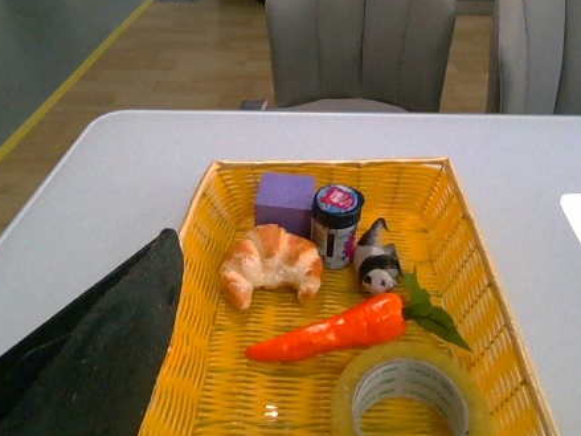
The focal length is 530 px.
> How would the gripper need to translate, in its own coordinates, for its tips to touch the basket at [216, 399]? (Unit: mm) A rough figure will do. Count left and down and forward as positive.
[+106, +311, +178]
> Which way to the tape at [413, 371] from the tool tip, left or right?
right
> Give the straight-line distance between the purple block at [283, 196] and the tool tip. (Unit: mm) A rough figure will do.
434
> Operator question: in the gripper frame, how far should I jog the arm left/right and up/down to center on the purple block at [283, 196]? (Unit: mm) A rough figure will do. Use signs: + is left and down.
[+65, +243]
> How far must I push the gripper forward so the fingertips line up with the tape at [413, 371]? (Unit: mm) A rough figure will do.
181
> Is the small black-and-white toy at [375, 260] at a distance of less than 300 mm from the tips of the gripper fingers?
no
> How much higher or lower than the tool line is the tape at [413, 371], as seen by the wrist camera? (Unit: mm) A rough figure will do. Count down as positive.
+282
